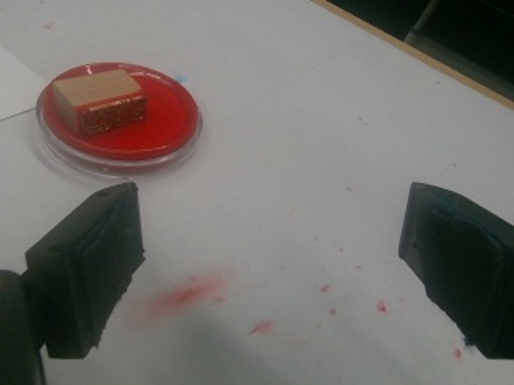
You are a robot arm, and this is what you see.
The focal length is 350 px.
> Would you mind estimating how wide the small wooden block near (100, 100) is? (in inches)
around 1.5in
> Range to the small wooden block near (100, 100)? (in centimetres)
around 15.4cm
